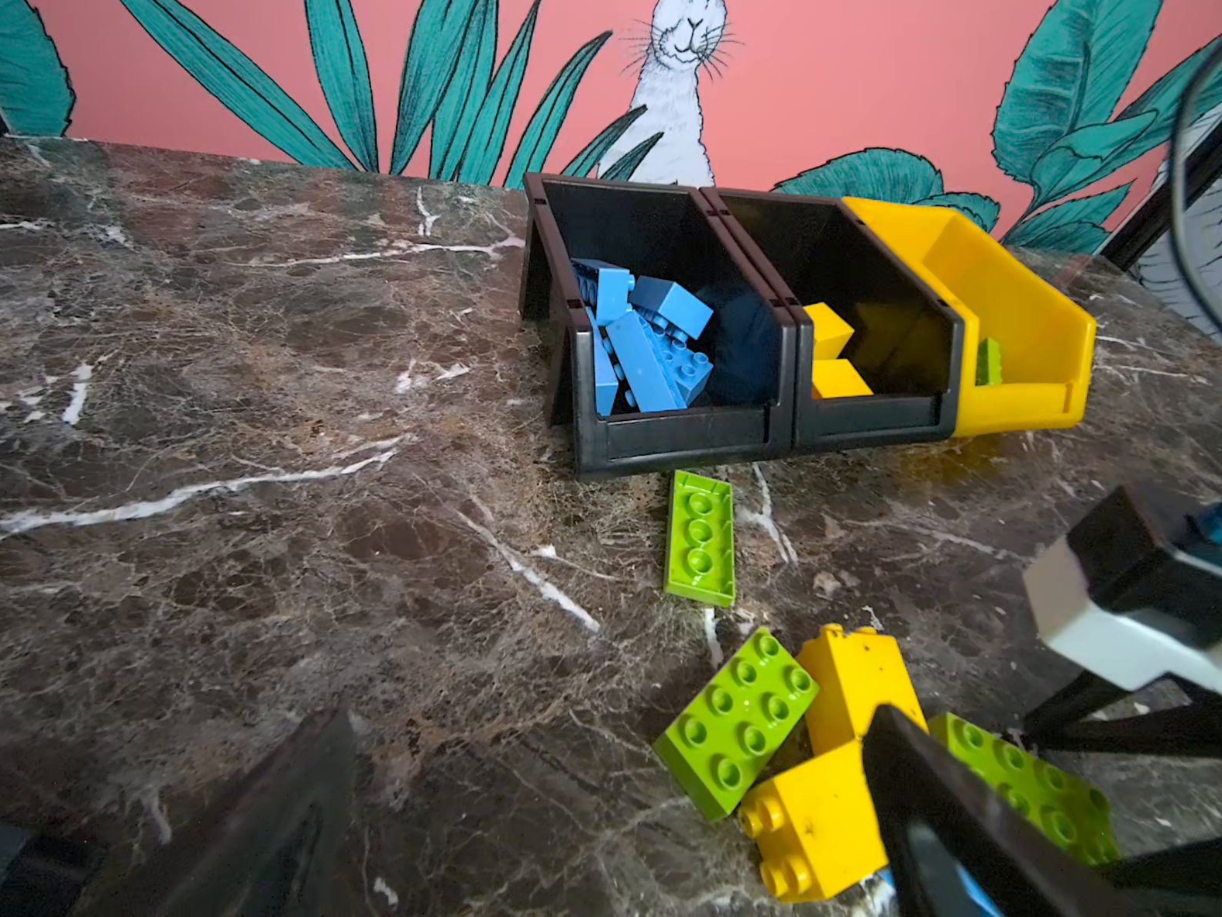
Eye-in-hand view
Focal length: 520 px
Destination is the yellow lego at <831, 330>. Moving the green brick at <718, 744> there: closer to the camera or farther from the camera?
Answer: farther
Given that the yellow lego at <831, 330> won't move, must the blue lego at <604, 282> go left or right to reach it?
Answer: right
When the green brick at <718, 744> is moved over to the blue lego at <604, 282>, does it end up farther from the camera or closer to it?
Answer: farther
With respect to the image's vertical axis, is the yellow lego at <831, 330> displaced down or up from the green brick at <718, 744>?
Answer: up
